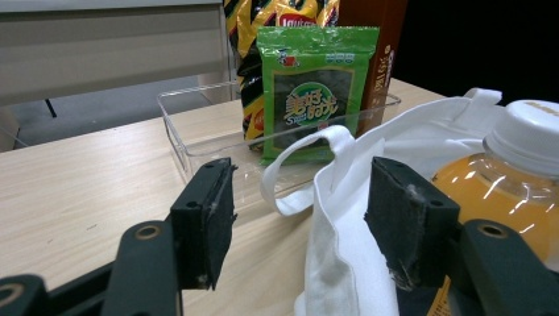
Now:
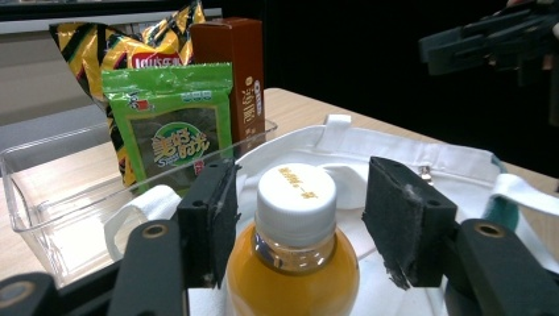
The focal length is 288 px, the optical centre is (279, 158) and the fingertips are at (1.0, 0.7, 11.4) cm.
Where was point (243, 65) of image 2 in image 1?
[386, 31]
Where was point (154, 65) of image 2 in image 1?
[298, 26]
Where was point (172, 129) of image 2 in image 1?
[307, 89]
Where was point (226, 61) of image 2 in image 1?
[373, 25]
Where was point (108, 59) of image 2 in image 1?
[260, 18]
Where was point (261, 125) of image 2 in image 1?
[383, 99]
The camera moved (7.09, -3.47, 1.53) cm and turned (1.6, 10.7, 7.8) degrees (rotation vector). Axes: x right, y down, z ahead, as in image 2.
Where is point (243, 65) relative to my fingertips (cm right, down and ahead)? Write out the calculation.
Match in image 1: (386, 31)
Lens distortion: small
Without the rotation = (386, 31) rotated by (-1.6, -10.7, -7.8) degrees = (311, 37)
Shift in x = 311 - 243 = 68 px
Pixels from centre = 311 - 279 = 32 px
Depth = (focal length * move right - pixels from centre * move ahead) / shift = (288 * 7.09 - 32 * 1.53) / 68 = (2041.92 - 48.96) / 68 = 1992.96 / 68 = 29.3 cm
Right of the camera = (x - centre x) * depth / focal length = (243 - 279) * 29.3 / 288 = -3.7 cm
Down from the camera = (y - centre y) * depth / focal length = (65 - 158) * 29.3 / 288 = -9.5 cm
Offset = (right, down, depth) - fingertips = (-3.7, -9.5, 29.3) - (1.0, 0.7, 11.4) = (-4.7, -10.2, 17.9) cm
Between the fingers? no
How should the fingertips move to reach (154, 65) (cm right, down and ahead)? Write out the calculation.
Match in image 1: (298, 26)
Lens distortion: small
Without the rotation = (298, 26) rotated by (-1.6, -10.7, -7.8) degrees = (227, 37)
Shift in x = 227 - 154 = 73 px
Pixels from centre = 227 - 279 = -52 px
Depth = (focal length * move right - pixels from centre * move ahead) / shift = (288 * 7.09 - (-52) * 1.53) / 73 = (2041.92 - (-79.56)) / 73 = 2121.48 / 73 = 29.1 cm
Right of the camera ~ -12.7 cm
Down from the camera ~ -9.5 cm
Offset = (right, down, depth) - fingertips = (-12.7, -9.5, 29.1) - (1.0, 0.7, 11.4) = (-13.7, -10.2, 17.7) cm
Between the fingers? no
